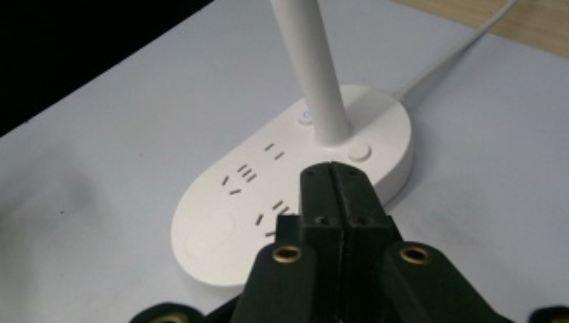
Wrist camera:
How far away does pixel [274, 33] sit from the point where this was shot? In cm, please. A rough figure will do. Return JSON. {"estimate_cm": 41}
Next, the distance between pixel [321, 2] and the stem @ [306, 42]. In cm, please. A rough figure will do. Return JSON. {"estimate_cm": 26}
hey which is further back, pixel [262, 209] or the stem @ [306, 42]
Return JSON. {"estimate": "pixel [262, 209]"}
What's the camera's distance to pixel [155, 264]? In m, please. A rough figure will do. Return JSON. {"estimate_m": 0.27}
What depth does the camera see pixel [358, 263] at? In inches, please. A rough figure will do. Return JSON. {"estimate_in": 3}
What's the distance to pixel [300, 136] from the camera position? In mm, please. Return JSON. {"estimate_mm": 263}
